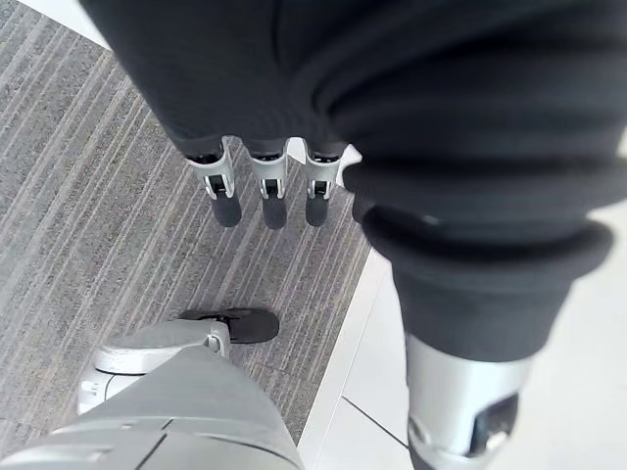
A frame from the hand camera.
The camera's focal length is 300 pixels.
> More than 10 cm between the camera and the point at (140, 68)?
No.
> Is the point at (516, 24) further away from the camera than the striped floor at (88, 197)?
No.
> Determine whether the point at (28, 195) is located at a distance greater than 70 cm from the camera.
No.
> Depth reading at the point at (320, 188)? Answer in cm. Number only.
17.4
